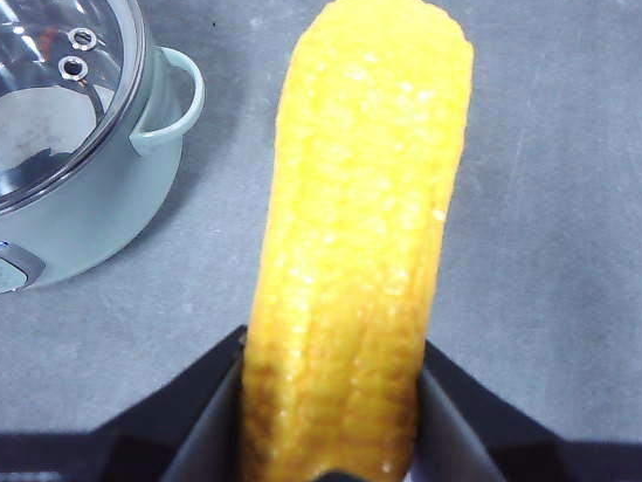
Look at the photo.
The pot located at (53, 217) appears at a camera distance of 31.9 centimetres.
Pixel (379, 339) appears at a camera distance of 9.5 centimetres.
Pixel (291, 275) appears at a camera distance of 9.5 centimetres.
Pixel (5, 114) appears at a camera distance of 43.0 centimetres.
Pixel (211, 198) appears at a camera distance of 45.3 centimetres.
